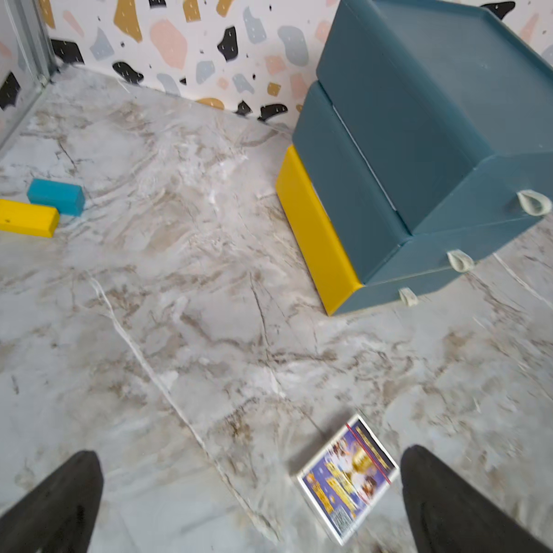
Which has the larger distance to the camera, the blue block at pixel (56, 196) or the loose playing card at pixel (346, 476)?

the blue block

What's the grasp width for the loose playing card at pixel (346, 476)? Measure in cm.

8.7 cm

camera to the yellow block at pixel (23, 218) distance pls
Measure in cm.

33.0 cm

